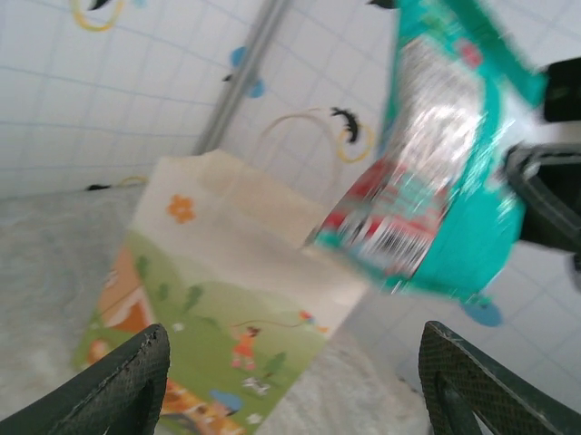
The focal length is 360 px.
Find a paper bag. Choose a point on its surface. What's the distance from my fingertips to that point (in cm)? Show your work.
Where the fingertips would meet: at (294, 341), depth ≈ 9.6 cm
Paper bag: at (212, 265), depth ≈ 30.7 cm
Ahead = object depth - fingertip depth = 30.7 - 9.6 = 21.1 cm
Right of the fingertips ≈ -6.7 cm
Down from the fingertips ≈ 0.7 cm
Straight-line distance = √(ahead² + right² + down²) = √(21.1² + (-6.7)² + 0.7²) = 22.1 cm
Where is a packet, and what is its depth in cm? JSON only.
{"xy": [430, 219], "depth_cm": 16.3}
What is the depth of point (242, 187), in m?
0.391
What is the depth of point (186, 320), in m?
0.328
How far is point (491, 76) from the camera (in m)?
0.176
